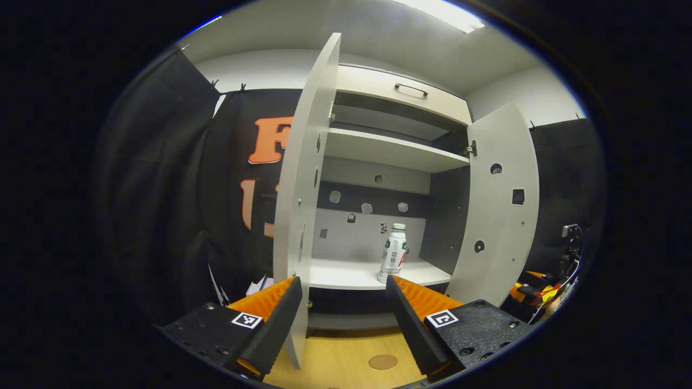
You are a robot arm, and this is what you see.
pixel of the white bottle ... (x=393, y=253)
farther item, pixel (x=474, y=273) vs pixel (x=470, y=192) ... pixel (x=470, y=192)
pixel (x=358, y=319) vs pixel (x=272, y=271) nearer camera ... pixel (x=358, y=319)
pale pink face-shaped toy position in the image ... not in the image
